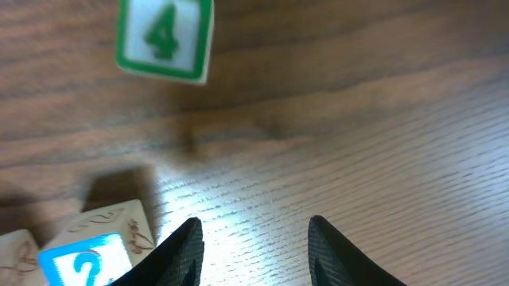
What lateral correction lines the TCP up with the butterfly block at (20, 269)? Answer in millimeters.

left by 100 millimeters

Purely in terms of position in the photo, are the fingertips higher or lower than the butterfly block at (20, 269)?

higher

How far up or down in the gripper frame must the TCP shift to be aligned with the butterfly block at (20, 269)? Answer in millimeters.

down by 25 millimeters

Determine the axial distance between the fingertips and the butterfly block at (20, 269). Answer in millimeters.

~5 millimeters

